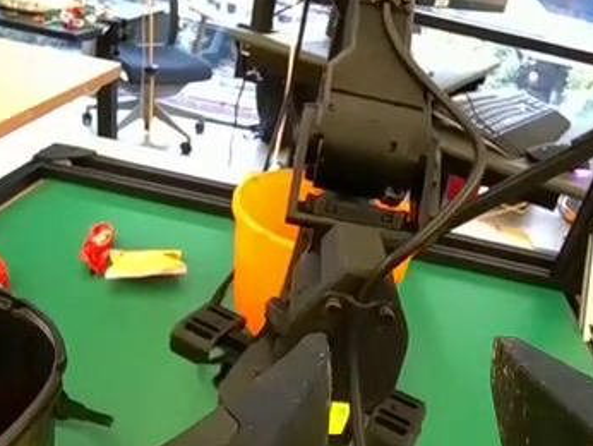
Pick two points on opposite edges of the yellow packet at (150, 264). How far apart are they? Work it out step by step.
True span ≈ 7.6 cm
Opposite edges: (110, 264), (185, 264)
Span in pixels = 185 - 110 = 75 px
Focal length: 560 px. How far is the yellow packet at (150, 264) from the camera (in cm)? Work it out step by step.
Depth = focal length × true span / span in pixels = 560 × 7.6 / 75 = 56.7 cm
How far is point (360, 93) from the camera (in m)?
0.31
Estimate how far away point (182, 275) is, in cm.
60.8
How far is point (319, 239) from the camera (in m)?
0.30
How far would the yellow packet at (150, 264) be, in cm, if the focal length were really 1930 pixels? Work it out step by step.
Depth = focal length × true span / span in pixels = 1930 × 7.6 / 75 = 195.6 cm
